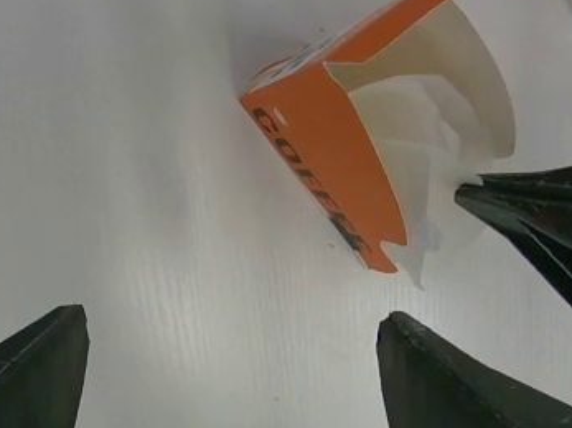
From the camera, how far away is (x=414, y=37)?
241mm

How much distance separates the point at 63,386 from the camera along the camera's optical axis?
126 millimetres

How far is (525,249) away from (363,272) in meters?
0.117

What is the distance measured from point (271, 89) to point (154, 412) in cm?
19.6

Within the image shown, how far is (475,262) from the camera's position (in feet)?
1.338

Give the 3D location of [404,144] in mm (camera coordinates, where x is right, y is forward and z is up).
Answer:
(46, 261, 27)

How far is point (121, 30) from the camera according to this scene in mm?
336

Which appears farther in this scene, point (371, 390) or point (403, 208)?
point (371, 390)

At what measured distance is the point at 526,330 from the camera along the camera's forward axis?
0.423 m

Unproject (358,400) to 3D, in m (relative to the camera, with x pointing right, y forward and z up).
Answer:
(0.044, 0.395, -0.115)

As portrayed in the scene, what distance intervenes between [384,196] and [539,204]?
59 mm

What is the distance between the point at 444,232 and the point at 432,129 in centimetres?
5.7

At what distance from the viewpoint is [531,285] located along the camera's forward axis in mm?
420

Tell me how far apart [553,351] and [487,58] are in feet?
0.809

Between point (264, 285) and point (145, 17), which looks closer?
point (145, 17)

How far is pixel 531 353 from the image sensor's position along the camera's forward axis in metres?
0.426

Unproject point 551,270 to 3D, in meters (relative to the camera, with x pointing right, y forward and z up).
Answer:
(0.111, 0.282, -0.024)

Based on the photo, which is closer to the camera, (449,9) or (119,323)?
(449,9)

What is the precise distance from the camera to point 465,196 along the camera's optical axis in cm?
28.8

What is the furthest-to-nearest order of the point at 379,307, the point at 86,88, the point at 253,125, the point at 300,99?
1. the point at 379,307
2. the point at 253,125
3. the point at 86,88
4. the point at 300,99

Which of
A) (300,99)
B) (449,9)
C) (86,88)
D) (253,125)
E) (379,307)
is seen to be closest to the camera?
(449,9)

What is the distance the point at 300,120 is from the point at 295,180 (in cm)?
9.1

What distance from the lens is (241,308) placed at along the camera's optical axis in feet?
1.209
